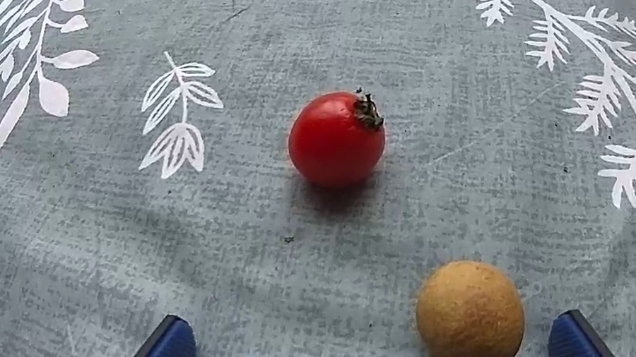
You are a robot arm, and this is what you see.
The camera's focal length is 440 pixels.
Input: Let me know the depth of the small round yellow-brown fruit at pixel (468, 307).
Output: 9.1 centimeters, roughly.
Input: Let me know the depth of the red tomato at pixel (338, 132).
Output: 12.2 centimeters, roughly.
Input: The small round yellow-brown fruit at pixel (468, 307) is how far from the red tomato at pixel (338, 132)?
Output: It comes to 6.0 centimeters.
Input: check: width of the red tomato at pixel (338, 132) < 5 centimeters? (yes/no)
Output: Yes
